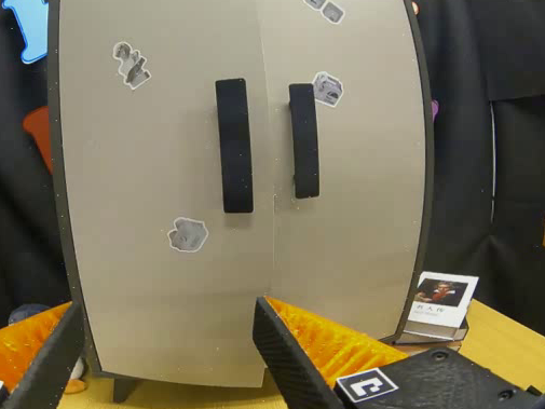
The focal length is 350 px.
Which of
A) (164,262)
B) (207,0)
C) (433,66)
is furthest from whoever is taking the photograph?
(433,66)

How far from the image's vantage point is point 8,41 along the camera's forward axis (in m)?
0.74

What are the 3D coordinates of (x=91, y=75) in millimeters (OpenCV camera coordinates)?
(-203, -167, 334)

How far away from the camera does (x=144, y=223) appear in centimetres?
37.6

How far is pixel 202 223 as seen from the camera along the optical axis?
37.2 centimetres

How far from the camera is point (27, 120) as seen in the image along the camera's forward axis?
83.9 centimetres

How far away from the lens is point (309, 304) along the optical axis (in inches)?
18.34

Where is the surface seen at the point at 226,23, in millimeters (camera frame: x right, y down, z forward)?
(-39, -211, 314)

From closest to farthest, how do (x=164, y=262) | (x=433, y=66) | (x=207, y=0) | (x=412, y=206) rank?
1. (x=207, y=0)
2. (x=164, y=262)
3. (x=412, y=206)
4. (x=433, y=66)

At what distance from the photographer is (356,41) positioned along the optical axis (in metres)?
0.38

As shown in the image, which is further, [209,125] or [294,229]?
[294,229]

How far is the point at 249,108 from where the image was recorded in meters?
0.33

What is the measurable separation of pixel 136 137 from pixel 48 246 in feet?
2.94

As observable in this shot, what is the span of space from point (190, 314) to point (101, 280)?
0.12 meters

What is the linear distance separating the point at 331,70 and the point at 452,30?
0.94 metres

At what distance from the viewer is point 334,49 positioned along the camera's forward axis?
371 millimetres

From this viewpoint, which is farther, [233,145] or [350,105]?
[350,105]

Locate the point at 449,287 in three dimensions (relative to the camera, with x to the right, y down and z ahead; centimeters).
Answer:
(42.9, 23.0, 72.0)

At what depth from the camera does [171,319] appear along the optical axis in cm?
41.0

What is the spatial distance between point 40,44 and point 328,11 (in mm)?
923

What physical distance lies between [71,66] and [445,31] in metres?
1.16

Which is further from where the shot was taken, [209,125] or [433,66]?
[433,66]

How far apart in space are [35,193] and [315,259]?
92.9 cm
